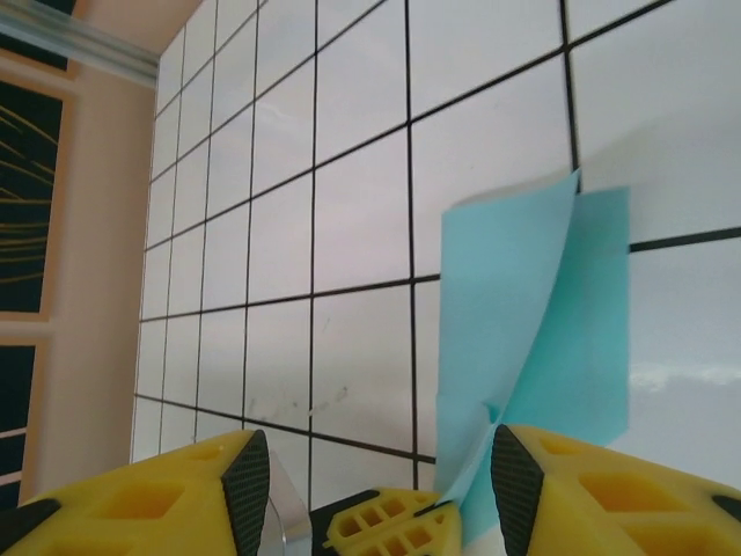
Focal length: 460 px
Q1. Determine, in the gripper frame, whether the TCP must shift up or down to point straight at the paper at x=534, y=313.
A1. down

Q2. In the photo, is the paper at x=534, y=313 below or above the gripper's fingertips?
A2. above

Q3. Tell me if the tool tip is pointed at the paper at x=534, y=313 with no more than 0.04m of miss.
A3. no

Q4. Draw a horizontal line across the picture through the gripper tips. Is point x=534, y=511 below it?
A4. yes

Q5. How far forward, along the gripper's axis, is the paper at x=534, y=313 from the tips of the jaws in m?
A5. 0.117m

